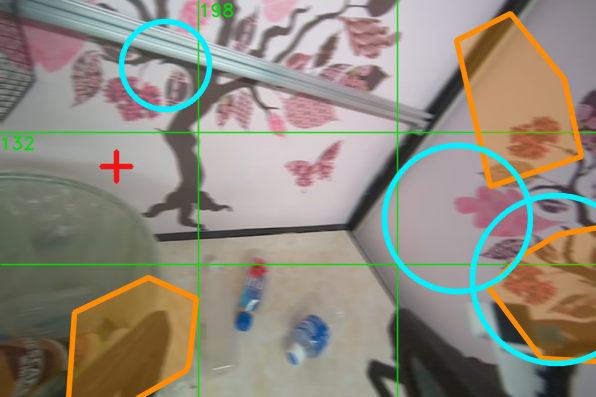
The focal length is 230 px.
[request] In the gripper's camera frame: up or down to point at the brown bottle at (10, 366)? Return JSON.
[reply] {"result": "down"}
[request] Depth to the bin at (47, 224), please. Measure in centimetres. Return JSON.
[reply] {"result_cm": 27.2}
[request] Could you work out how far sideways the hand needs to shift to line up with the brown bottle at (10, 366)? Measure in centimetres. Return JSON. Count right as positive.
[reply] {"right_cm": -24.0}
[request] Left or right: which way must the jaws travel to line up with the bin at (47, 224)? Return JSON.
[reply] {"result": "left"}
